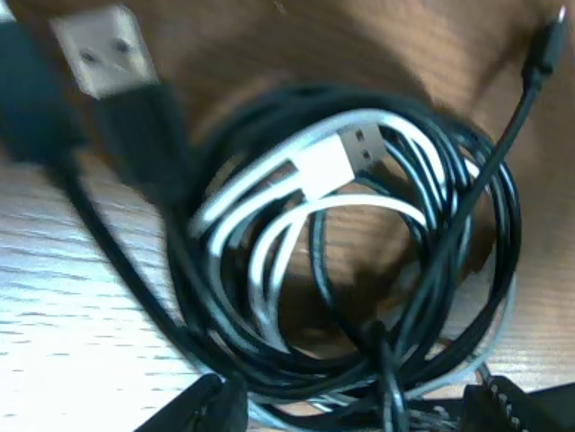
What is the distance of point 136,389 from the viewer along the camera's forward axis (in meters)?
0.15

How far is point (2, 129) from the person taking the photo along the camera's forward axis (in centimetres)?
11.4

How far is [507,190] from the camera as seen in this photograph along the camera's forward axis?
6.70 inches

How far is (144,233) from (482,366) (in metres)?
0.16

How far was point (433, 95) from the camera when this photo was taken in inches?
6.22

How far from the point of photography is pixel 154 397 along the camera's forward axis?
15.0 cm

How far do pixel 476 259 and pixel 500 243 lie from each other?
13mm

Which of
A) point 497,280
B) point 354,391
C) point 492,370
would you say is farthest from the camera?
point 492,370

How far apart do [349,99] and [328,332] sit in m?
0.08

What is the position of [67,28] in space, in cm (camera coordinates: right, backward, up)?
(-4.6, -11.2, 4.0)

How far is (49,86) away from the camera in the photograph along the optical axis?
114mm

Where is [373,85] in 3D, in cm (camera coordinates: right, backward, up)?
(2.7, -14.8, 4.0)

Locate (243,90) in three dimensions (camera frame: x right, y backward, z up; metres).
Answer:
(-0.011, -0.133, 0.033)

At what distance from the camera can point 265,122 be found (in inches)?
5.13

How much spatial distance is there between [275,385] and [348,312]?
0.135ft

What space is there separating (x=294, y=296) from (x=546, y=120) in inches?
4.88

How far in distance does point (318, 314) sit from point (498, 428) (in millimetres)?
91

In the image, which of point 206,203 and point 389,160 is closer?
point 206,203

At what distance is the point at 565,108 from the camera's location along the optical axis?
18.6 cm

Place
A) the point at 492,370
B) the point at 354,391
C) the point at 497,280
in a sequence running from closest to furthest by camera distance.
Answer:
the point at 354,391, the point at 497,280, the point at 492,370

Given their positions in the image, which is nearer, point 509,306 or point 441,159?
point 441,159

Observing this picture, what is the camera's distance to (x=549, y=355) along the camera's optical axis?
237 mm

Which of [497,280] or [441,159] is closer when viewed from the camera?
[441,159]
